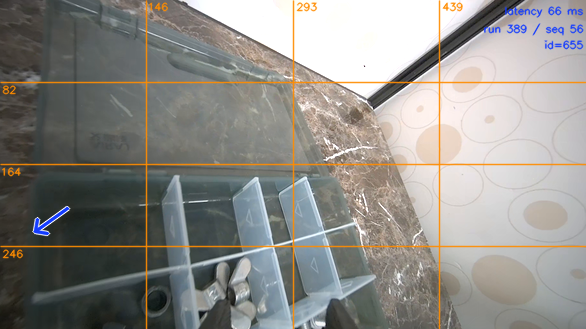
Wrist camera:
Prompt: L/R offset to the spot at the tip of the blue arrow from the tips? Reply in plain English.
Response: The side-to-side move that centers the gripper on the spot at the tip of the blue arrow is 130 mm left.

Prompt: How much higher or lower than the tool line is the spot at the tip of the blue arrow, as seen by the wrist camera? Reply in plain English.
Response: In the tool frame, the up-or-down offset from the tool line to the spot at the tip of the blue arrow is 16 mm up.

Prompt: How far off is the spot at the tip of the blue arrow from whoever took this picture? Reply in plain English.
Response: The camera is separated from the spot at the tip of the blue arrow by 117 mm.

